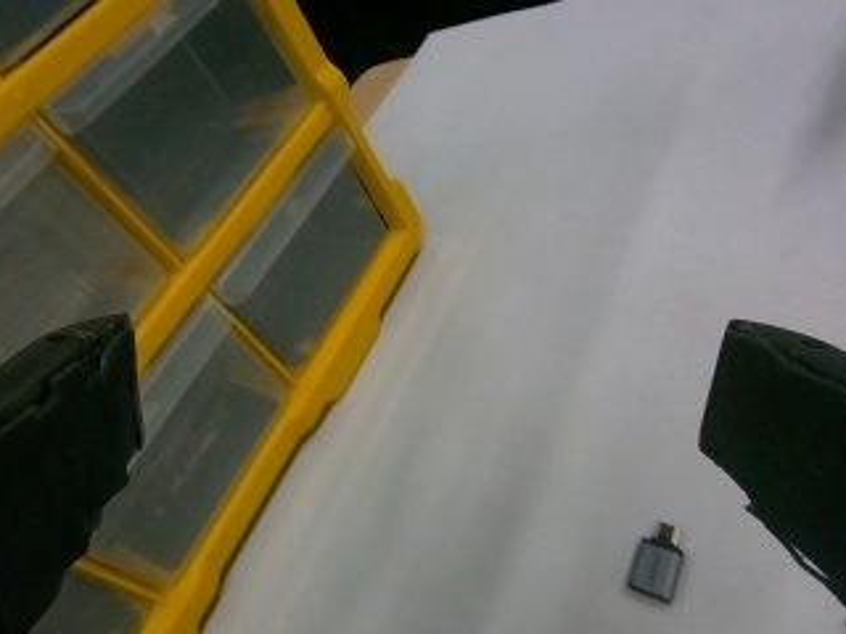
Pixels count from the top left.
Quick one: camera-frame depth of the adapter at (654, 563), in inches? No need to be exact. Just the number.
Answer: 8
